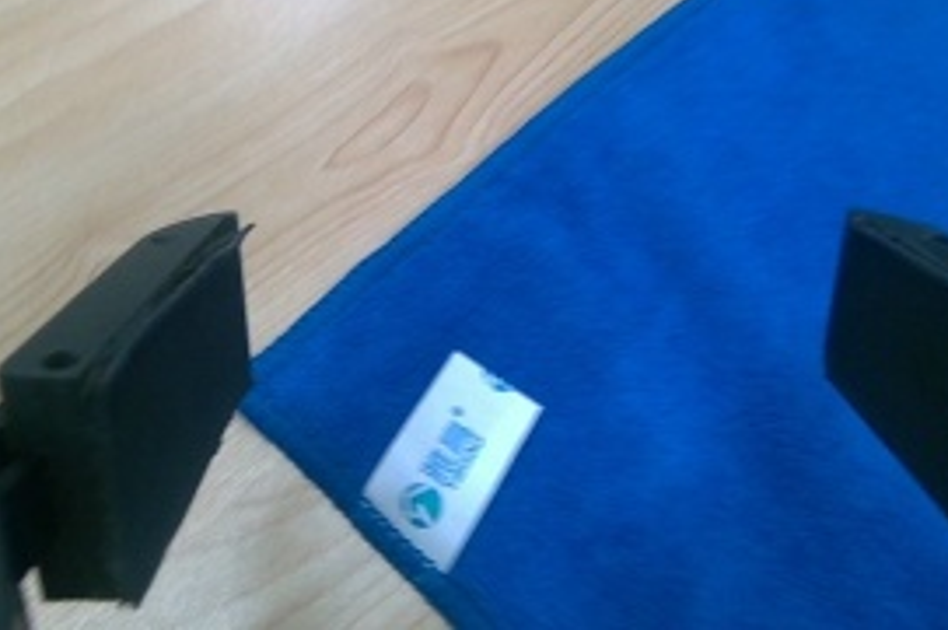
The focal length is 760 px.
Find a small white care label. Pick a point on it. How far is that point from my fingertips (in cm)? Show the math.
Where the fingertips would meet: at (520, 260), depth ≈ 11.4 cm
Small white care label: at (432, 488), depth ≈ 14.7 cm
Ahead = object depth − fingertip depth = 14.7 − 11.4 = 3.3 cm
Right of the fingertips ≈ -1.4 cm
Down from the fingertips ≈ 4.6 cm
Total distance = √(ahead² + right² + down²) = √(3.3² + (-1.4)² + 4.6²) = 5.8 cm
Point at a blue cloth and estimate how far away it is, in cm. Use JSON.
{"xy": [925, 68], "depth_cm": 22.1}
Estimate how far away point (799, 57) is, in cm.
21.8
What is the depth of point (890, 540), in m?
0.148
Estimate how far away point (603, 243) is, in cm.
17.8
